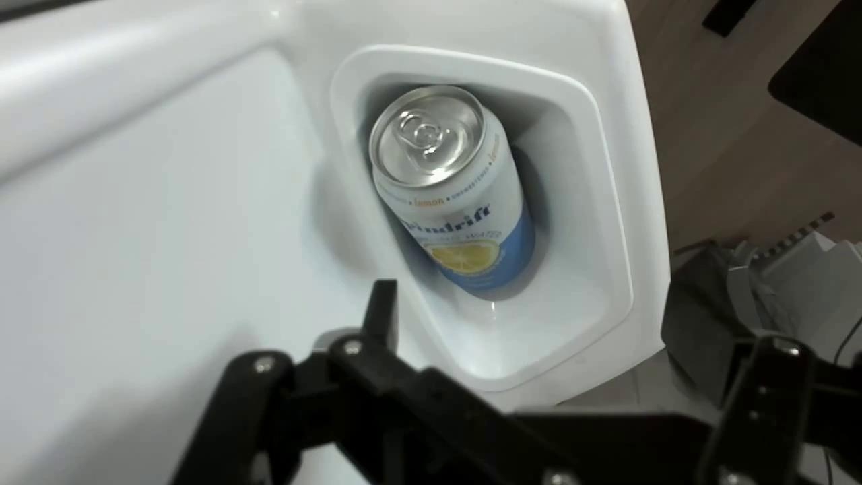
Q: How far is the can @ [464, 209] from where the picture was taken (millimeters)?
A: Around 241 millimeters.
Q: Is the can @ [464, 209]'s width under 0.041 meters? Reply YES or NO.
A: NO
